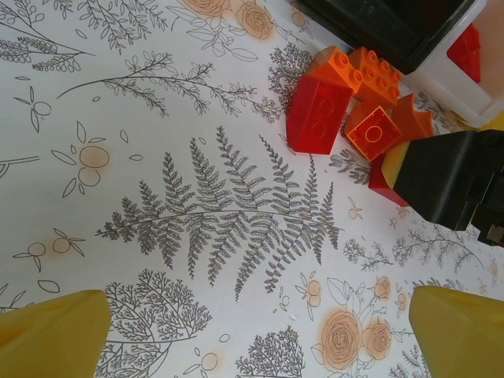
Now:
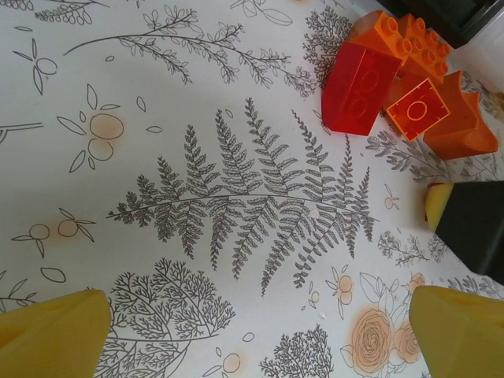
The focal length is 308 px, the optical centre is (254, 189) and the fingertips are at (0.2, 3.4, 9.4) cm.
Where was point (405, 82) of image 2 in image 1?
[363, 107]
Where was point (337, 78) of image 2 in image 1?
[298, 105]
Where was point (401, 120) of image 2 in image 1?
[360, 142]
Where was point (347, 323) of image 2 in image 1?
[317, 323]
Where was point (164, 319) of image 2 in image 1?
[147, 323]
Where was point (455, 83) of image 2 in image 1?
[408, 105]
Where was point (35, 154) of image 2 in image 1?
[33, 183]
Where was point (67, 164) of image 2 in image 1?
[60, 190]
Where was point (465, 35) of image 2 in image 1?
[412, 63]
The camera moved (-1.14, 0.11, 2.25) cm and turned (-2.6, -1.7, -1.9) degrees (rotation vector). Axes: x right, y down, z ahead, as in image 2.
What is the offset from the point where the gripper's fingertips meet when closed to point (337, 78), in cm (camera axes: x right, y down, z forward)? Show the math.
In image 1: (298, 105)
Lens distortion: small
Corrected for the turn = (298, 105) rotated by (2.6, 1.7, 1.9) degrees = (311, 91)
Parallax in x = 311 - 337 = -26 px
Pixels from centre = 311 - 254 = 57 px
Depth = (focal length · move right - pixels from centre · move ahead) / parallax = (308 · (-1.14) - 57 · 2.25) / (-26) = (-351.12 - 128.25) / (-26) = -479.37 / (-26) = 18.4 cm
Right of the camera = (x - centre x) · depth / focal length = (337 - 254) · 18.4 / 308 = 5.0 cm
Down from the camera = (y - centre y) · depth / focal length = (78 - 189) · 18.4 / 308 = -6.6 cm
Offset = (right, down, depth) - fingertips = (5.0, -6.6, 18.4) - (0.2, 3.4, 9.4) = (4.8, -10.0, 9.0) cm
If I closed now, would that point be between the fingertips? no
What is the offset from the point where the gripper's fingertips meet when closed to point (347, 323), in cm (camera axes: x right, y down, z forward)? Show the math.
In image 1: (317, 323)
Lens distortion: small
Corrected for the turn = (317, 323) rotated by (2.6, 1.7, 1.9) degrees = (321, 310)
Parallax in x = 321 - 347 = -26 px
Pixels from centre = 321 - 254 = 67 px
Depth = (focal length · move right - pixels from centre · move ahead) / parallax = (308 · (-1.14) - 67 · 2.25) / (-26) = (-351.12 - 150.75) / (-26) = -501.87 / (-26) = 19.3 cm
Right of the camera = (x - centre x) · depth / focal length = (347 - 254) · 19.3 / 308 = 5.8 cm
Down from the camera = (y - centre y) · depth / focal length = (323 - 189) · 19.3 / 308 = 8.4 cm
Offset = (right, down, depth) - fingertips = (5.8, 8.4, 19.3) - (0.2, 3.4, 9.4) = (5.6, 5.0, 9.9) cm
If I closed now, would that point be between the fingertips? no
